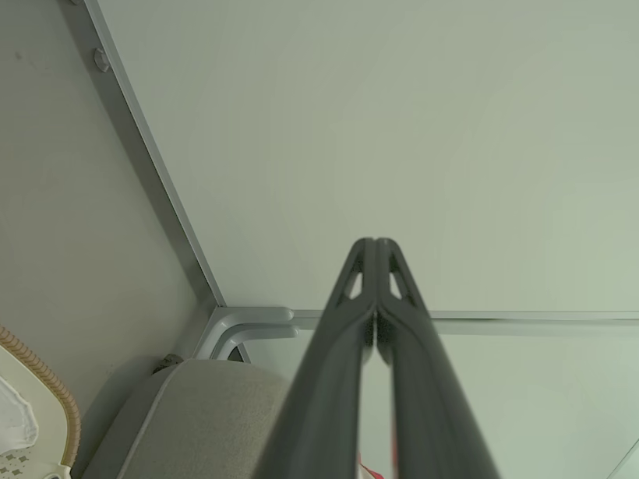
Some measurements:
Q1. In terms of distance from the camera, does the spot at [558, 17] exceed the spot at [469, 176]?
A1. no

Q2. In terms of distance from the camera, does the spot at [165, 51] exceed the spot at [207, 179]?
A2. no

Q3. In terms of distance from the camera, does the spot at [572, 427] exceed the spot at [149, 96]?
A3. yes

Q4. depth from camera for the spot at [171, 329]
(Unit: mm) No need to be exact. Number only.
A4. 844

